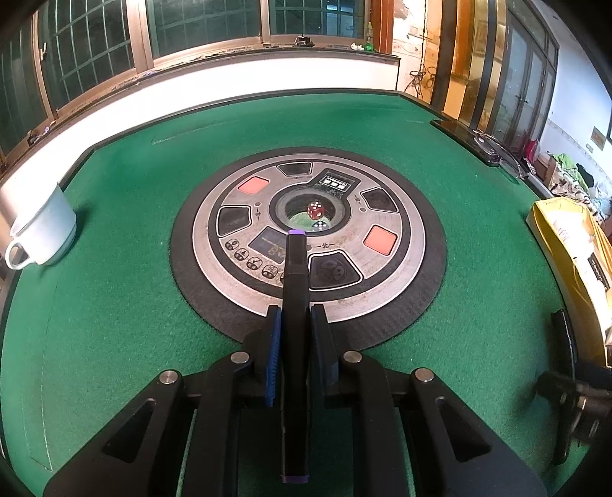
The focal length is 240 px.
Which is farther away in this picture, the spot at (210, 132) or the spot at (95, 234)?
the spot at (210, 132)
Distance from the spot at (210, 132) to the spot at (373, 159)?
24.5 centimetres
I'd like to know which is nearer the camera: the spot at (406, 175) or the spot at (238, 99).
the spot at (406, 175)
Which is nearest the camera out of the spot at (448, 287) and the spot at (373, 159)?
the spot at (448, 287)
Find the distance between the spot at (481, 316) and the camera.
12.2 centimetres
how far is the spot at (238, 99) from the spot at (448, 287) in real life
52.2 centimetres
